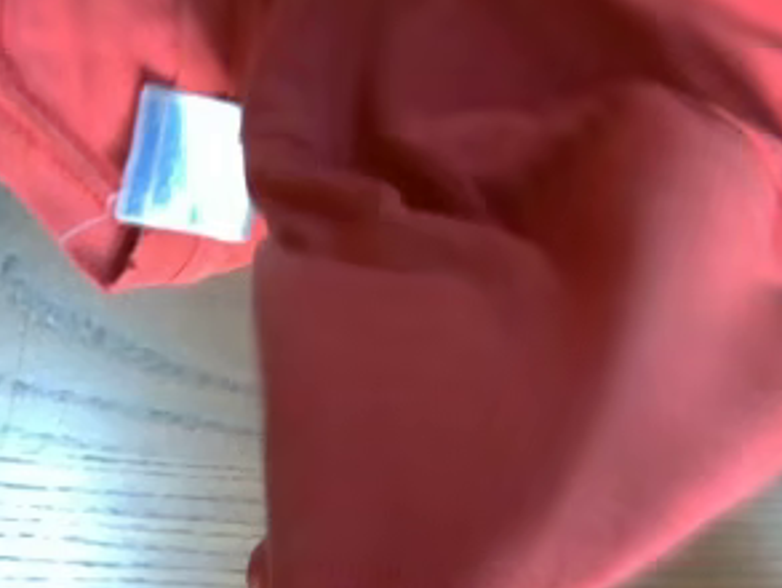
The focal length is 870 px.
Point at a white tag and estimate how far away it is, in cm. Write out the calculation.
Pixel: (182, 193)
Opposite edges: (180, 229), (204, 98)
Size in the image = √((204 - 180)² + (229 - 98)²) = 133 px
Physical size ≈ 3.2 cm
Depth = focal length · physical size / size in the image = 870 · 3.2 / 133 = 20.9 cm
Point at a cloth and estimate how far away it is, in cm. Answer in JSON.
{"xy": [524, 52], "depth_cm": 21.8}
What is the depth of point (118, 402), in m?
0.242
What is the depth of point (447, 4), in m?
0.207
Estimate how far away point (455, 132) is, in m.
0.210
